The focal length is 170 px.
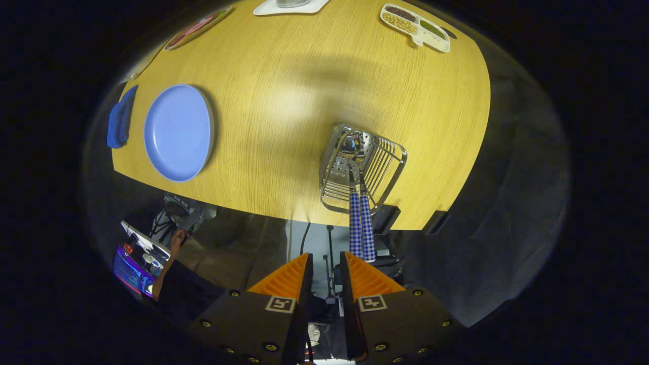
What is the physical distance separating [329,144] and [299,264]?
19.8 cm

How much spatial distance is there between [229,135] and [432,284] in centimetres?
110.2

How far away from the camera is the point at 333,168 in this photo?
0.276m

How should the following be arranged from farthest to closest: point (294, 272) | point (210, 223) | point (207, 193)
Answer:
point (210, 223)
point (207, 193)
point (294, 272)

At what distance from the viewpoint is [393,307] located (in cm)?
5.6

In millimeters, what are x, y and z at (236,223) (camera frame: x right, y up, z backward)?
(-339, -145, -530)

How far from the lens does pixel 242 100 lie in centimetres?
20.6

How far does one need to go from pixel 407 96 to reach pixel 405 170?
16.4 cm

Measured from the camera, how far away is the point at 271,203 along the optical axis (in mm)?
318

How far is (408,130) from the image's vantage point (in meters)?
0.256

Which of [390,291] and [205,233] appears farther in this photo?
[205,233]

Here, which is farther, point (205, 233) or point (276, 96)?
point (205, 233)

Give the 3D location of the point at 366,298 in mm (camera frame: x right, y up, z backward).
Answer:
(20, -65, -67)

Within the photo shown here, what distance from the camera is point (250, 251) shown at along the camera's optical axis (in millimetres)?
426

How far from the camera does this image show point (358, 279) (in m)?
0.096

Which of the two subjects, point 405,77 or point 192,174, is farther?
point 192,174

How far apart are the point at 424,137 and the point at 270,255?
0.535 meters

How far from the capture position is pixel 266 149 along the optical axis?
10.19 inches

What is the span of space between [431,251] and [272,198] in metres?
0.882

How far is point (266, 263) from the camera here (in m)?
0.414

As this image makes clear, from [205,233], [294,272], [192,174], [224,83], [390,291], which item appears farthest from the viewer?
[205,233]

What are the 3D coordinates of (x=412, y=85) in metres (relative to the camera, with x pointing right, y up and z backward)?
(0.147, 0.209, -0.208)

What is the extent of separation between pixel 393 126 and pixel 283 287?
29.2 cm
